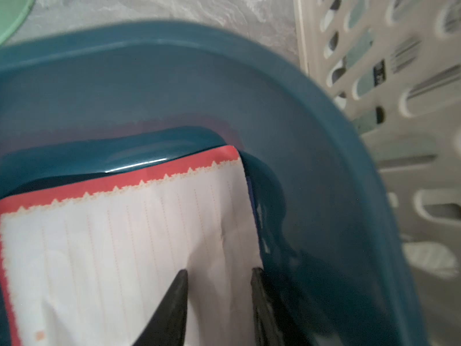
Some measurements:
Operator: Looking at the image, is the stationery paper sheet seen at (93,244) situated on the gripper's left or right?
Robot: left
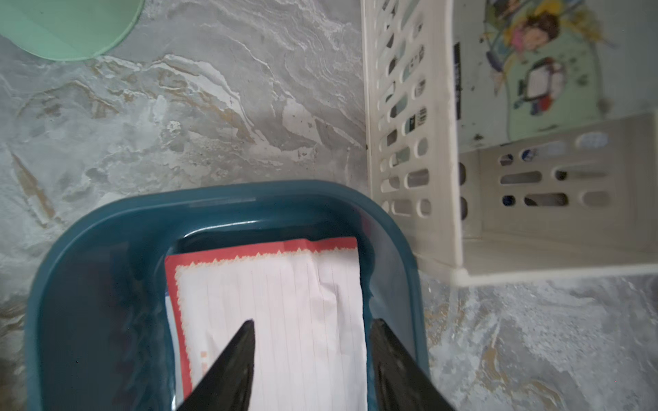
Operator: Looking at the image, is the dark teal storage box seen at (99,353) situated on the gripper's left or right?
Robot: left
